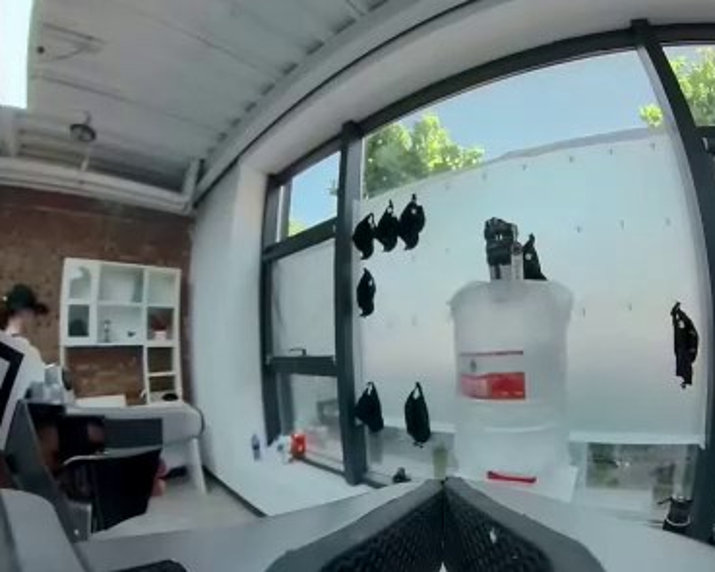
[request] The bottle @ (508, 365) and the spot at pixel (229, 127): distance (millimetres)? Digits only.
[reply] 2752
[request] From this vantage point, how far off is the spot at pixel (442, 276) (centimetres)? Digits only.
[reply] 132.1
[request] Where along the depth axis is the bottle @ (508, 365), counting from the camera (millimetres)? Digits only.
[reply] 498
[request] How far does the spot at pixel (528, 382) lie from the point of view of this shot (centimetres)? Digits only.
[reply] 47.4
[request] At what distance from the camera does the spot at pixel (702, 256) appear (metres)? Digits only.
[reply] 0.553
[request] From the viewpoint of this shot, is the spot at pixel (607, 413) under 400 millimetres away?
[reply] no
